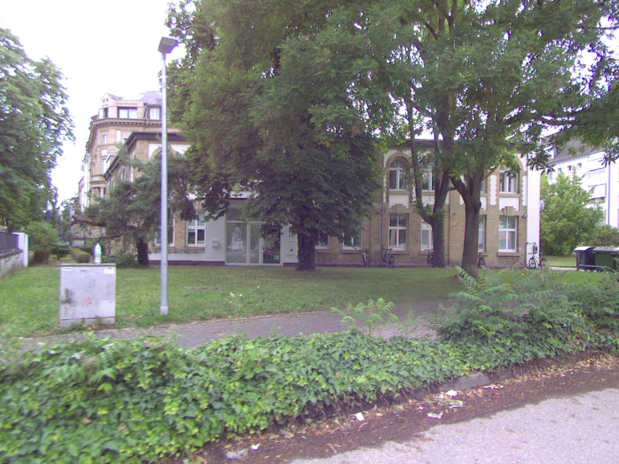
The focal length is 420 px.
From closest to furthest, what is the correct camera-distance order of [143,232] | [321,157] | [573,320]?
[573,320]
[321,157]
[143,232]

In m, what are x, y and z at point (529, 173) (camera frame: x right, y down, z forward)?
(13.99, -3.58, 27.13)

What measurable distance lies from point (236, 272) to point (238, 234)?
405 inches

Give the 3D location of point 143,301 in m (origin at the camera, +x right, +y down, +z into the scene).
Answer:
(-3.34, 1.34, 8.37)

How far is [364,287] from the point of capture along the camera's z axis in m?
11.0

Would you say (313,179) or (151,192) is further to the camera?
(151,192)

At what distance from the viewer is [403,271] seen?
50.5ft

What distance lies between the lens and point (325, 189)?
44.1 feet

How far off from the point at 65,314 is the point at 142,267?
11.9 metres

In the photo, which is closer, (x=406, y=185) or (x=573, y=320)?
(x=573, y=320)

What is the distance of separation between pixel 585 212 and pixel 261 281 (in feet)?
125

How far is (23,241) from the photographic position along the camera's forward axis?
2334 centimetres

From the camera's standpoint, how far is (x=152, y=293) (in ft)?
30.1

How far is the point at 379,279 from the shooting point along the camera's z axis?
13142mm

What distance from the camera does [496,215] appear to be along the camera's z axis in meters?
27.2

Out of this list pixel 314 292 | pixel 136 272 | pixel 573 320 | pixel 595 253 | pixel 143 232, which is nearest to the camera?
pixel 573 320

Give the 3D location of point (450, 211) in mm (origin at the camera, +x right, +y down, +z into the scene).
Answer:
(8935, -1277, 26905)

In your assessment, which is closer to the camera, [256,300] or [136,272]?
[256,300]

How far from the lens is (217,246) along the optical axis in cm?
2414

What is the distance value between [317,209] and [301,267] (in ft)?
17.3

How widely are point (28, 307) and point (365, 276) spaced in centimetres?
937

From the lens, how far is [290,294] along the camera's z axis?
9.41m

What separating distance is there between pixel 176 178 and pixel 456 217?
17.3 metres
